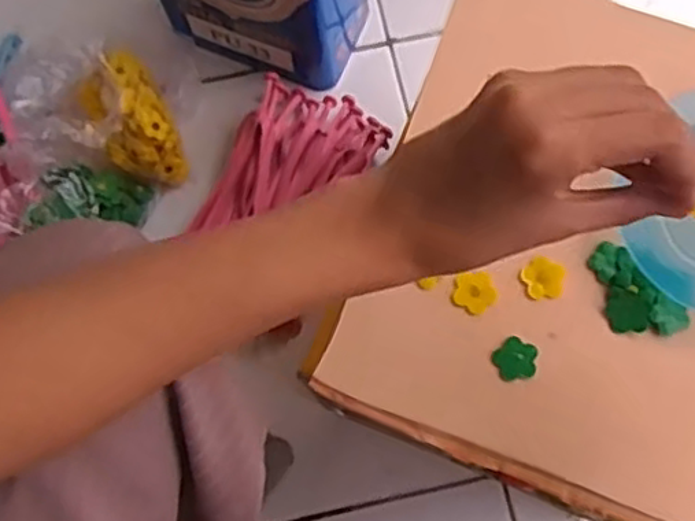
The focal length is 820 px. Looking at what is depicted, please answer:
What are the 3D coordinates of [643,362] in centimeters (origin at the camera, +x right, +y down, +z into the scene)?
(15.7, 5.4, 43.2)

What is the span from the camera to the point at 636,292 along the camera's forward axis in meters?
0.44

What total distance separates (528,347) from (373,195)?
0.563ft

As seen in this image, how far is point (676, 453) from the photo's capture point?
0.42 metres

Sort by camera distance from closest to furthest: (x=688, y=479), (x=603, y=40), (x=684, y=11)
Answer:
(x=688, y=479) → (x=603, y=40) → (x=684, y=11)

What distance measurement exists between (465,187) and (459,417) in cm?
18.2

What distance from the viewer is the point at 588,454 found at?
16.52 inches

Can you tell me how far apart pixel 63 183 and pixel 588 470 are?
433 millimetres

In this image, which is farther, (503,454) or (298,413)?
(298,413)

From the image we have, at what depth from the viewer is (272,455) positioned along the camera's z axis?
650 mm

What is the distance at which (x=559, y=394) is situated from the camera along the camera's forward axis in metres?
0.43

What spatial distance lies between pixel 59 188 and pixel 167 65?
160mm

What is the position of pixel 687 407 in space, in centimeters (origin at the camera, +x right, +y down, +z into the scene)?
(17.7, 7.7, 42.3)

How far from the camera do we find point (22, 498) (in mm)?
326

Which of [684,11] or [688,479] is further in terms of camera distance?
[684,11]

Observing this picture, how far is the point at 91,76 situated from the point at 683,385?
468 mm

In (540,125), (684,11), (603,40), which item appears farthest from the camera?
(684,11)

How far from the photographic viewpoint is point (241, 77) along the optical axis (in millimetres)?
745

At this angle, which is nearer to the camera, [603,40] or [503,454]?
[503,454]

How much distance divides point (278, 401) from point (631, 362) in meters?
0.34

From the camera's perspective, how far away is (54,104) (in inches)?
24.42

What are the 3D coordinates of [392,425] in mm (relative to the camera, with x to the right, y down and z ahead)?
(24, 88, 436)

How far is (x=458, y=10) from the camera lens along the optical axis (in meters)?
0.50
